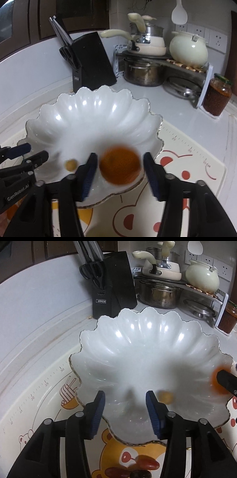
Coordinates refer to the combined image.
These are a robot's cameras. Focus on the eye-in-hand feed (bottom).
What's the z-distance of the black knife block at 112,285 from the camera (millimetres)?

259 millimetres

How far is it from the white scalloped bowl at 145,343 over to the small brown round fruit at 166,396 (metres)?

0.133 metres

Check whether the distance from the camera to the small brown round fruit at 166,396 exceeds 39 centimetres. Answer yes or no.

No

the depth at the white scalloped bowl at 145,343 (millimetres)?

253 millimetres

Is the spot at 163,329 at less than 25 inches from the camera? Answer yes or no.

Yes

